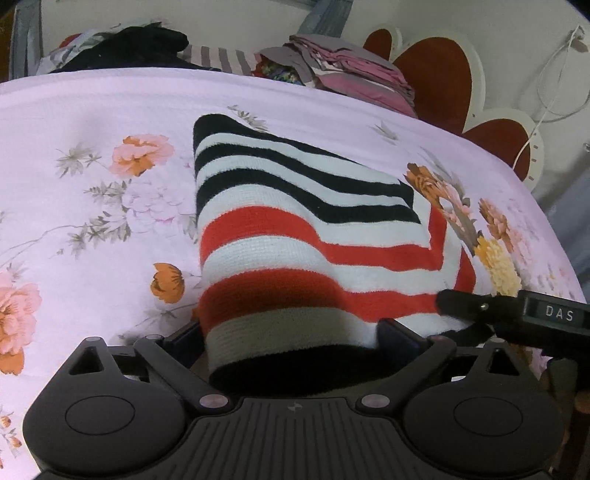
In this image, the depth of the spot at pixel (163, 185) is roughly 196 millimeters.
Of the pair the spot at pixel (90, 80) and the spot at pixel (398, 30), the one farther out is the spot at pixel (398, 30).
The z-distance from the camera to the spot at pixel (288, 81) is 870 millimeters.
From the look of it, the spot at pixel (457, 107) is 924 millimeters from the camera.
The camera sees the spot at pixel (82, 313) at a depth of 123 millimeters.
From where the picture was taken, the spot at pixel (146, 302) is about 143 millimeters away.
